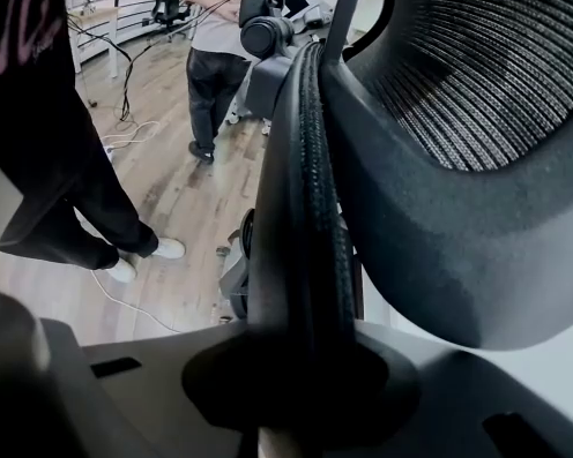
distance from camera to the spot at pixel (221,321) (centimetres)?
104 centimetres
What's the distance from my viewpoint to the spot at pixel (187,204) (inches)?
51 inches
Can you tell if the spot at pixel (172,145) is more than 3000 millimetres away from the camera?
no
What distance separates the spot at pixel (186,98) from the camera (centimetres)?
180 centimetres
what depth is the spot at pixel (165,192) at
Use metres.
1.27 metres
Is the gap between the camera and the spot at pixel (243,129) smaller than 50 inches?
no
